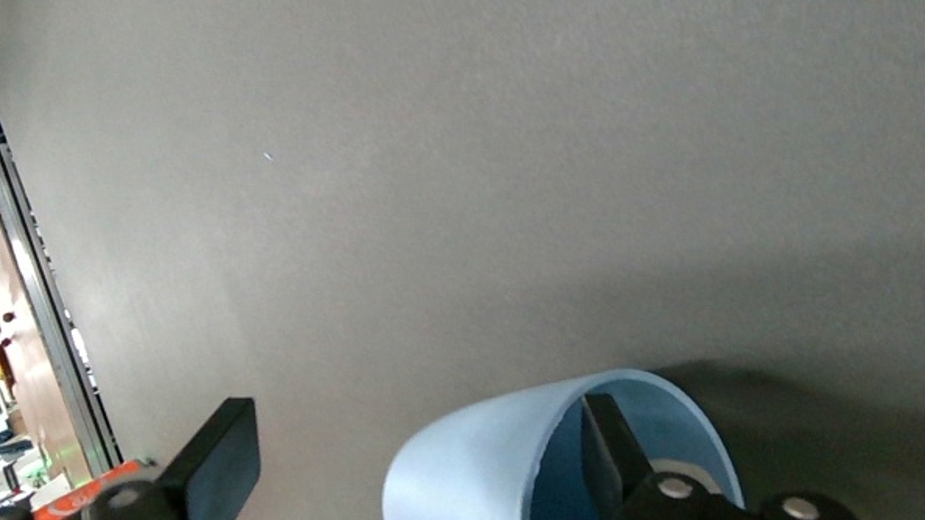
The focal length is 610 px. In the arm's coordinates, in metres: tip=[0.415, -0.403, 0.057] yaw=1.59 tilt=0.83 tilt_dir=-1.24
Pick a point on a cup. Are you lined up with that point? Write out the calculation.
Cup: pixel (477, 492)
Going straight down, the gripper lands at: (509, 383)
Error right in the image ≈ 0.020 m, ignoring height (the point only appears left of the landing spot because of the viewpoint)
Error up in the image ≈ -0.006 m
Image right, in the arm's axes = (cos(yaw), sin(yaw)) = (cos(1.59), sin(1.59)) = (-0.019, 1.000)
Image up, in the arm's axes = (-sin(yaw), cos(yaw)) = (-1.000, -0.019)
Move = error right * image right + error up * image up = 0.020 * (-0.019, 1.000) + (-0.006) * (-1.000, -0.019) = (0.006, 0.020) m
Goal = tip + move = (0.415, -0.403) + (0.006, 0.020) = (0.421, -0.383) m
Length of the move = sqrt(0.006^2 + 0.020^2) = 0.021 m
Lined up (within 0.02 m)? 0.021 >= 0.02, so no
